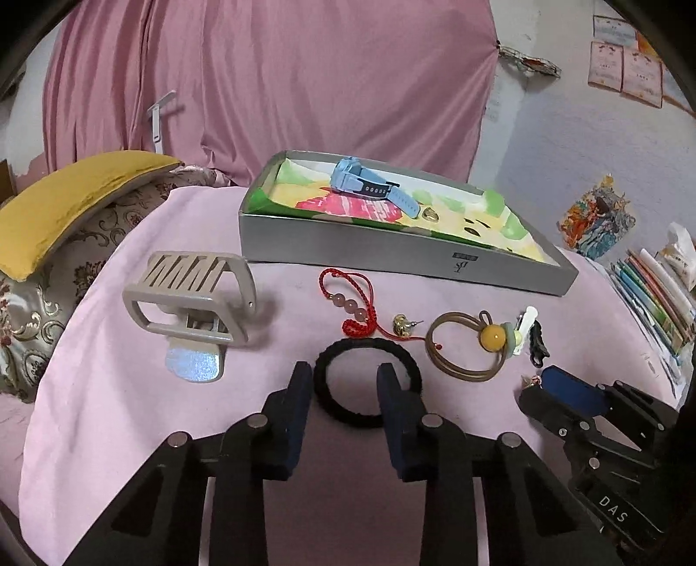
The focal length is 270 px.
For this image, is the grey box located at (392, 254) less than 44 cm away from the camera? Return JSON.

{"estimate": true}

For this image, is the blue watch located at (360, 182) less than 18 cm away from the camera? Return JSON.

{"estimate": false}

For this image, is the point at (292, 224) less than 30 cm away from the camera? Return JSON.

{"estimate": true}

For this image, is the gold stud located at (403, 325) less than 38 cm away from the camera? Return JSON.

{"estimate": true}

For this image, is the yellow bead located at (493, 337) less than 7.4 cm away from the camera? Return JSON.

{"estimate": false}

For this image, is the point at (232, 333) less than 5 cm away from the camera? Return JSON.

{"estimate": false}

